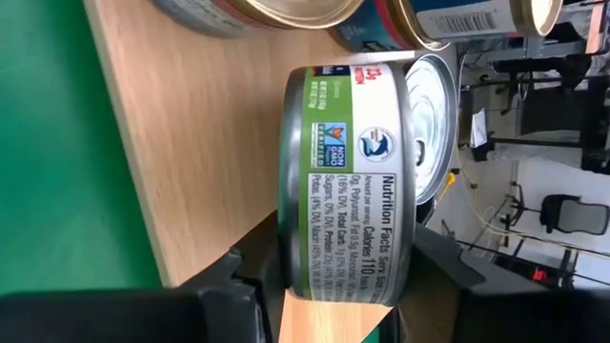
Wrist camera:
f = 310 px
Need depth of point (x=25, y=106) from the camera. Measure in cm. 11.3 cm
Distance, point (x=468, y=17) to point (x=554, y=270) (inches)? 101.8 in
